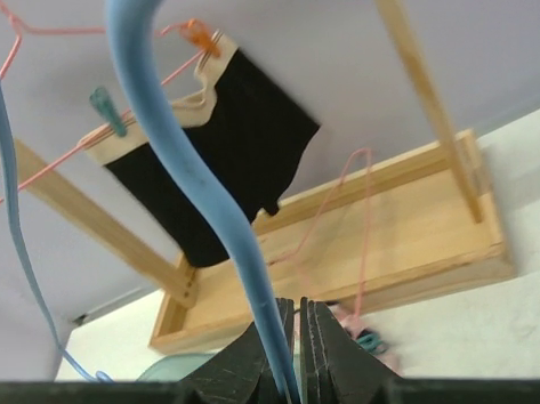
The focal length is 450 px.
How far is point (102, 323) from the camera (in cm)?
96.4
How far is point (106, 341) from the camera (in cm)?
91.1
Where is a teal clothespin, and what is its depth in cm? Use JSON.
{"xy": [101, 101], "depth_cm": 49.8}
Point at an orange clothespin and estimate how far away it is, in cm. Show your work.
Pixel: (194, 31)
Edges: (182, 23), (216, 45)
Apparent span = √((216 − 182)² + (45 − 23)²) = 40 px
Real span ≈ 4.8 cm
Depth = focal length × real span / apparent span = 450 × 4.8 / 40 = 54.0 cm
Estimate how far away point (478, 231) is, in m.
0.592
